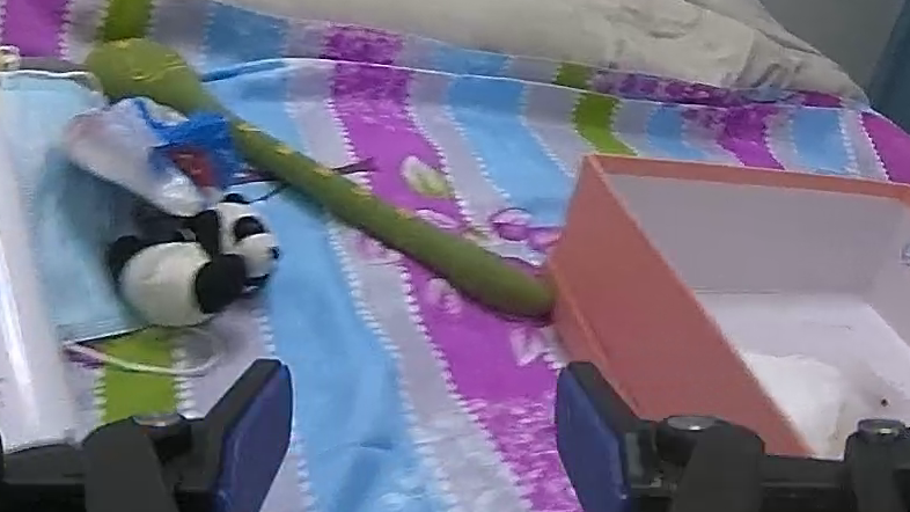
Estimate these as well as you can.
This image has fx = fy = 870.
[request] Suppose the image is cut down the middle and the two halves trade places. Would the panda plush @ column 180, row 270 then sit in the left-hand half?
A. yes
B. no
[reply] B. no
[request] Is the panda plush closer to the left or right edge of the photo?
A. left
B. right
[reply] A. left
